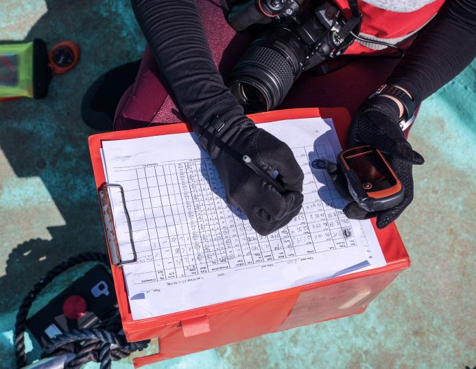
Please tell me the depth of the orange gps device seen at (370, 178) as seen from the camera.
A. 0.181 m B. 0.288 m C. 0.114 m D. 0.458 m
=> D. 0.458 m
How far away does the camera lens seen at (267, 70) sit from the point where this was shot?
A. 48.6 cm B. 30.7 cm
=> A. 48.6 cm
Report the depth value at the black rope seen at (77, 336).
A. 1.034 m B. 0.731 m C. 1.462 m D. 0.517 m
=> D. 0.517 m
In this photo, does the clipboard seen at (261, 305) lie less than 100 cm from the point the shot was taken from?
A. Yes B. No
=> A. Yes
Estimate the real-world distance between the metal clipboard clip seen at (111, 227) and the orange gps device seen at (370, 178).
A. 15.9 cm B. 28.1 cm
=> B. 28.1 cm
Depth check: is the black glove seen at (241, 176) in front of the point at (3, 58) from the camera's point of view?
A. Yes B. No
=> A. Yes
